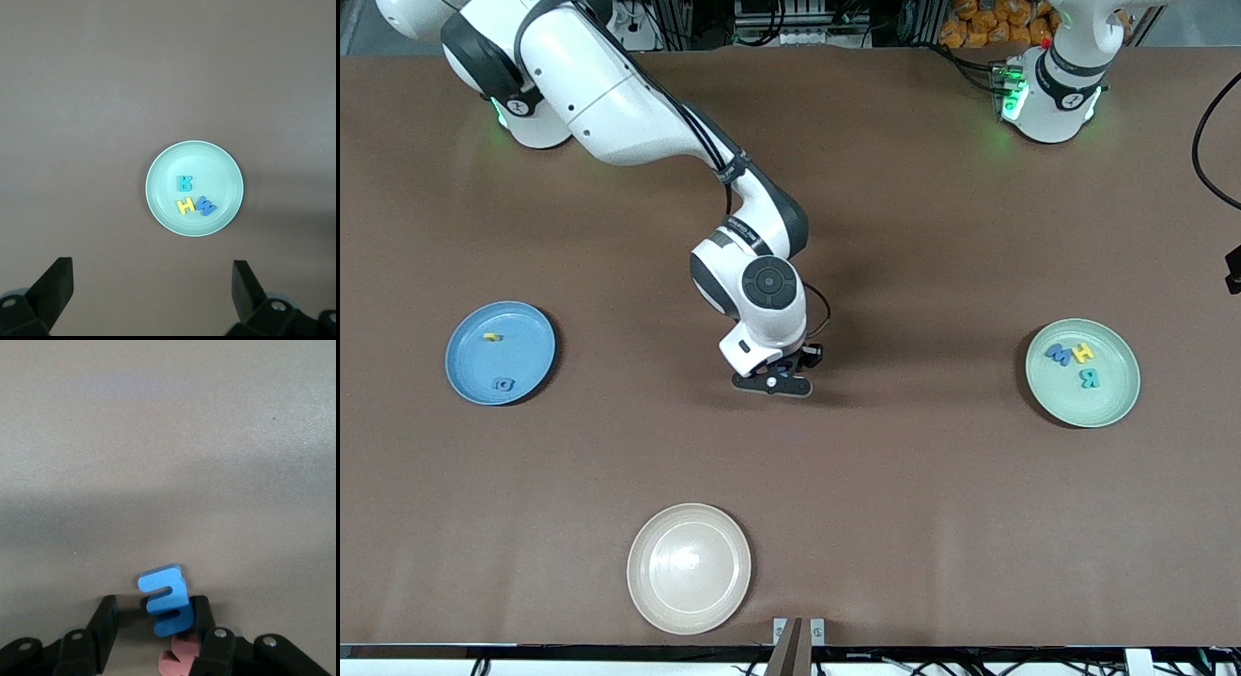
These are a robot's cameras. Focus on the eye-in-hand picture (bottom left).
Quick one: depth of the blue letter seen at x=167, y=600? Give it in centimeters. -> 14.6 cm
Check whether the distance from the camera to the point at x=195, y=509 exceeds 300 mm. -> no
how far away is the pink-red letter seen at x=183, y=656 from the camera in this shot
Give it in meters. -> 0.150 m
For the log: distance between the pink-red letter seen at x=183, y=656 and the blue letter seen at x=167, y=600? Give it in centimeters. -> 3.4 cm
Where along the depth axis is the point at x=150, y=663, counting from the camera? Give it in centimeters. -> 16.0 cm
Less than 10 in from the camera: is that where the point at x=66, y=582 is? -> yes
